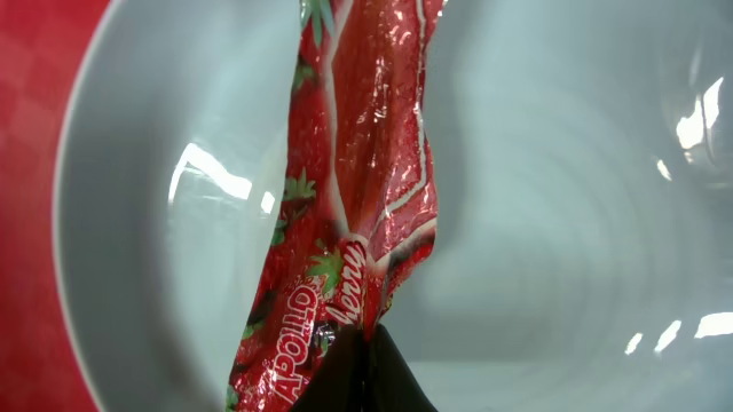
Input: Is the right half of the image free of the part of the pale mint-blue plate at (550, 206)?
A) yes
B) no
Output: B) no
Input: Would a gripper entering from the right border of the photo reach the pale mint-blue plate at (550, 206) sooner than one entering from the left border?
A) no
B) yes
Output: B) yes
